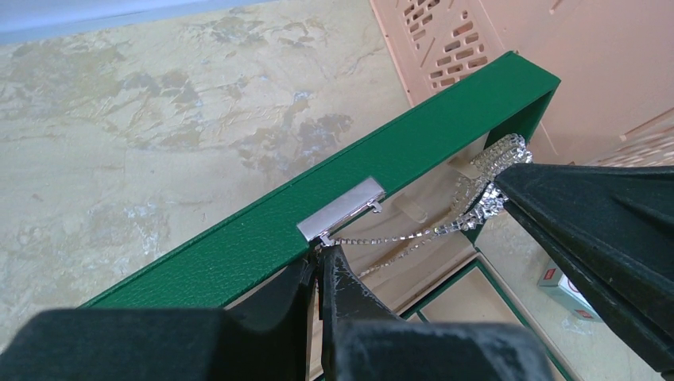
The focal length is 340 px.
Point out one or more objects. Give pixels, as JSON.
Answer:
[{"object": "thin silvery chain", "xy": [398, 239]}]

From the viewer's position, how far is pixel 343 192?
136mm

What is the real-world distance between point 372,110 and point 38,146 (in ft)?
1.127

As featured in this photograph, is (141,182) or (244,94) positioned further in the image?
(244,94)

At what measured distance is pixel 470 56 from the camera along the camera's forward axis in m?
0.266

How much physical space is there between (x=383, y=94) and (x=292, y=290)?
336mm

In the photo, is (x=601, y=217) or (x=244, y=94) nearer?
(x=601, y=217)

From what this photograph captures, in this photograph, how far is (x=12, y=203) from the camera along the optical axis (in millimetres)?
319

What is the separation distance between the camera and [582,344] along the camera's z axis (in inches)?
12.88

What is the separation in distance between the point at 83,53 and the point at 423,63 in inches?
14.55

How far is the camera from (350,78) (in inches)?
15.50

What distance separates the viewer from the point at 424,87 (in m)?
0.351

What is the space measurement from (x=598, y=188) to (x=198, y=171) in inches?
12.85

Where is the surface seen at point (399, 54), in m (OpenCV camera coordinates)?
(0.066, -0.160, 0.391)

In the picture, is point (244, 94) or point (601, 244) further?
point (244, 94)

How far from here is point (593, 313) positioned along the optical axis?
0.310 metres

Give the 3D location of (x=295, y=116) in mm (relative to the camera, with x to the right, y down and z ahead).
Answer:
(-51, -85, 372)

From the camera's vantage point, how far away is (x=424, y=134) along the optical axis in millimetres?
143
